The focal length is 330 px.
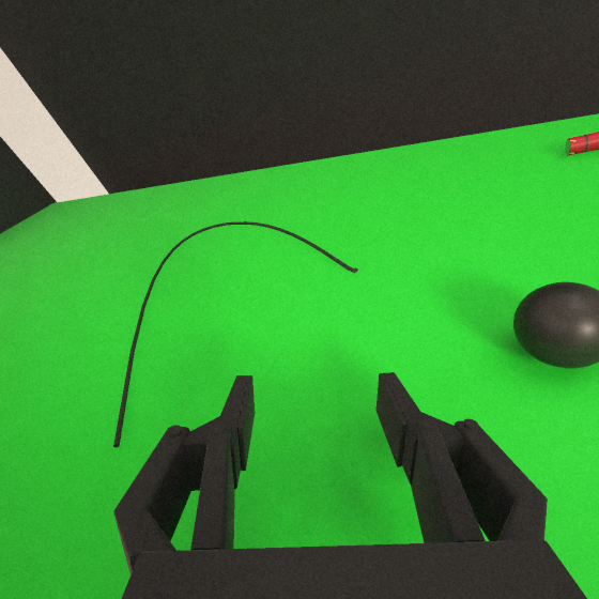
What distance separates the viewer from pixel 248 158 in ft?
2.78

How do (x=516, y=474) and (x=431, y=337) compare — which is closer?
(x=516, y=474)

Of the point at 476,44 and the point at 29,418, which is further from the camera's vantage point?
the point at 476,44

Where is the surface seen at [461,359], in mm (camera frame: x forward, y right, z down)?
(181, 89, 33)

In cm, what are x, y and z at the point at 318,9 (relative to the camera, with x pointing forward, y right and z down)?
(55.1, 3.1, -48.5)

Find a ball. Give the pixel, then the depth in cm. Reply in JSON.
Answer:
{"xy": [559, 324], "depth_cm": 13.9}

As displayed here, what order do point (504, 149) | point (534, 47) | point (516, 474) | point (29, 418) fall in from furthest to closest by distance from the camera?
point (534, 47)
point (504, 149)
point (29, 418)
point (516, 474)

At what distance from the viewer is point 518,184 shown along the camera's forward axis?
285 millimetres

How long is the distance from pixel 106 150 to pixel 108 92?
0.24m

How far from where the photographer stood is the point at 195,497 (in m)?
0.17

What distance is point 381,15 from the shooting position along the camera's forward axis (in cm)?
51.6

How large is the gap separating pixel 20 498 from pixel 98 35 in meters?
1.03

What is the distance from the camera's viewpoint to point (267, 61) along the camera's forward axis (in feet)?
2.14

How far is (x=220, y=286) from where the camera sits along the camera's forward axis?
1.085 feet

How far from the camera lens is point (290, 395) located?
0.20 metres

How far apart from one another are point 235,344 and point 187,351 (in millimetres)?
45

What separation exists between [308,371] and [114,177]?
4.341 ft

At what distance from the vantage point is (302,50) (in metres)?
0.61
